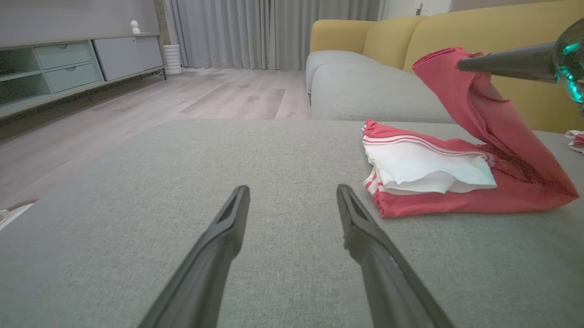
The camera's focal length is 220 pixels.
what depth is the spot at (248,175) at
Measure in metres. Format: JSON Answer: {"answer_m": 0.281}
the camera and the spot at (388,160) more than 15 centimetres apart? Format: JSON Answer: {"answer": true}
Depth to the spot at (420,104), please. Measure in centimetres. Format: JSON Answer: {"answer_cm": 67.9}
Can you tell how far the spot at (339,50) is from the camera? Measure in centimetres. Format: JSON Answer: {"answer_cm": 254.9}
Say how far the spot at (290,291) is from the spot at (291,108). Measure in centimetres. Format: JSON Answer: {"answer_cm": 176.6}
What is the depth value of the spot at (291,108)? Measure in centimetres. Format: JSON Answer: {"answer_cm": 182.0}
